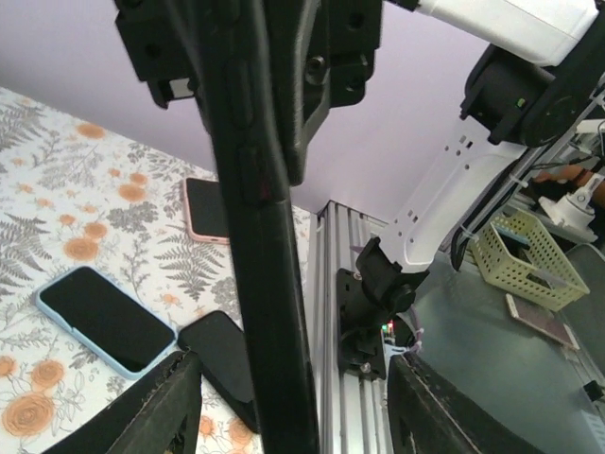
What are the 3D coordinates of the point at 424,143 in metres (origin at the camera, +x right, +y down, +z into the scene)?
(0.237, -0.162, 0.801)

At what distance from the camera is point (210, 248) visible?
2.034 ft

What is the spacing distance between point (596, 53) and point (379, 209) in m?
0.566

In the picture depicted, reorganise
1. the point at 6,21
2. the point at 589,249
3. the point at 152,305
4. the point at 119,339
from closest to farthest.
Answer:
1. the point at 119,339
2. the point at 152,305
3. the point at 6,21
4. the point at 589,249

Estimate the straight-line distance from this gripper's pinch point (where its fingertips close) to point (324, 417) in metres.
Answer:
0.450

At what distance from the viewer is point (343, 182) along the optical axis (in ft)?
2.798

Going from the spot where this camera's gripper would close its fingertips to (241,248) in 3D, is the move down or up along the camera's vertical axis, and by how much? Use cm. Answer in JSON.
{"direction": "up", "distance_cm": 3.0}

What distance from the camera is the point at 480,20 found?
295 millimetres

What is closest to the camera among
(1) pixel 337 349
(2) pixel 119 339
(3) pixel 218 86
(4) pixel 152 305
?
(3) pixel 218 86

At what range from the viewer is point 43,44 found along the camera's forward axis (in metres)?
0.706

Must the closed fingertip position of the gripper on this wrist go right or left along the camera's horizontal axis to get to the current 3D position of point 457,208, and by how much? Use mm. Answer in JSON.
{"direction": "right", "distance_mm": 176}

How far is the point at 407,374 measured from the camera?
81mm

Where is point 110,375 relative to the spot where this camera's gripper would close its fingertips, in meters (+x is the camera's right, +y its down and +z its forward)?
(-0.199, 0.120, 0.321)

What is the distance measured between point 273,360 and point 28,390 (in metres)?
0.402

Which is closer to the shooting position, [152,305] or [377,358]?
[152,305]

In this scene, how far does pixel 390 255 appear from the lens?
20.56 inches

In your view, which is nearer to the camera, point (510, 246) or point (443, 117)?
point (443, 117)

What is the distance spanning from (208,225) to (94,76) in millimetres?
375

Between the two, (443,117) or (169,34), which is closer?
(169,34)

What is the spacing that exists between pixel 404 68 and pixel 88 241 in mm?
578

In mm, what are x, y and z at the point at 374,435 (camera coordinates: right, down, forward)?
(87, 253, 498)

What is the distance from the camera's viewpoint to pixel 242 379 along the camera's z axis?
1.536 feet

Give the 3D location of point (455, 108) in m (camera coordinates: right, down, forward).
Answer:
(0.279, -0.217, 0.756)

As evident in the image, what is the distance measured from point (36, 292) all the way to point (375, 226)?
63.4cm

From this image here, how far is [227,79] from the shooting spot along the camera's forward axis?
0.070 metres

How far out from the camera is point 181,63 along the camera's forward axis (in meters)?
0.173

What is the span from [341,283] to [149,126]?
18.84 inches
